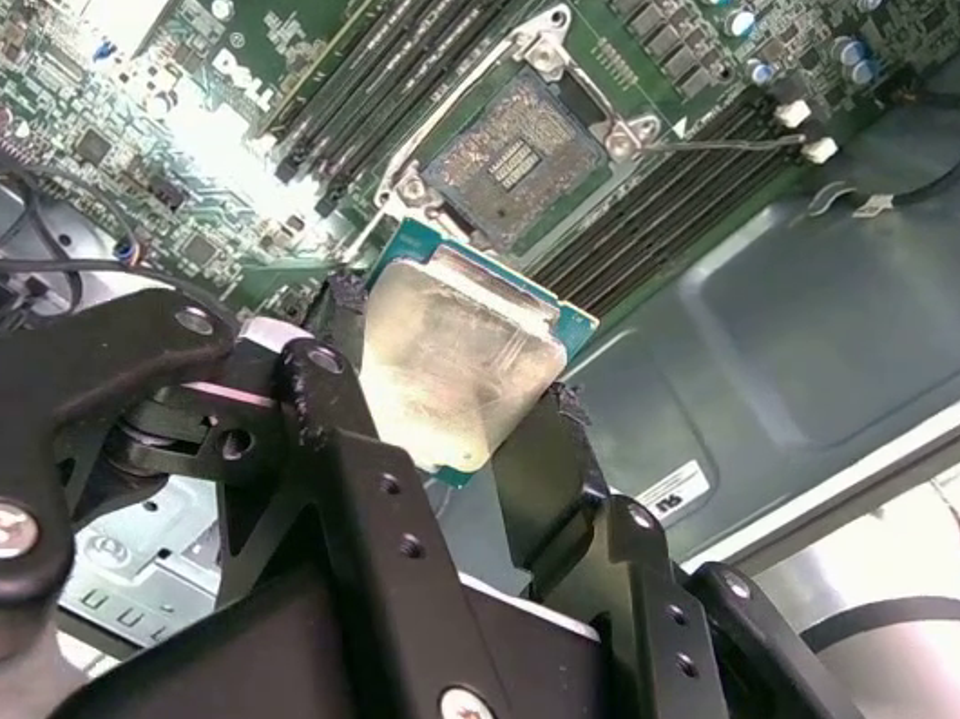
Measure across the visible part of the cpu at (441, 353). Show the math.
Actual size ≈ 4.1 cm
Opposite edges: (364, 308), (531, 406)
Size in the image = √((531 - 364)² + (406 - 308)²) = 194 px
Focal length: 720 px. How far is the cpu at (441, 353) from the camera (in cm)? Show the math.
Depth = focal length · actual size / size in the image = 720 · 4.1 / 194 = 15.2 cm
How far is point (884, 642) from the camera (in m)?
0.329
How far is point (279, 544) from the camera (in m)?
0.094
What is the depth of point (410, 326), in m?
0.140
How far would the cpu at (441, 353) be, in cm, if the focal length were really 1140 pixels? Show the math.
Depth = focal length · actual size / size in the image = 1140 · 4.1 / 194 = 24.1 cm
